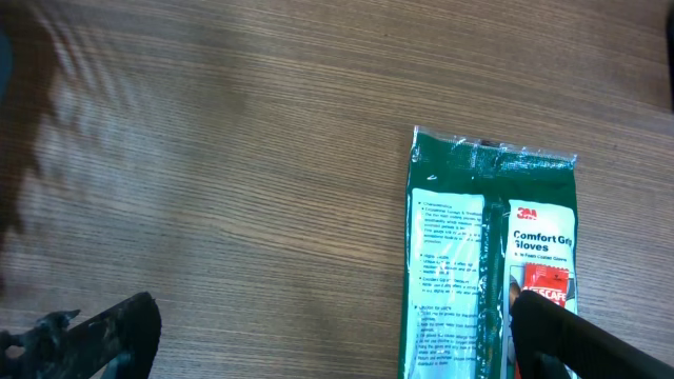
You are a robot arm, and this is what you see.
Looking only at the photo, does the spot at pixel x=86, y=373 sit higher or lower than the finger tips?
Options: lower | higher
lower

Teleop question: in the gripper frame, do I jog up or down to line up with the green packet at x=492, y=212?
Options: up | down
down

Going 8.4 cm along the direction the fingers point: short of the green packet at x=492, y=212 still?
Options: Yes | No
Yes

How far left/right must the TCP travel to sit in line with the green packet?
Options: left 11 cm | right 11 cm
right 11 cm

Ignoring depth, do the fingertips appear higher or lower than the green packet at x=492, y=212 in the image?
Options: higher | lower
lower

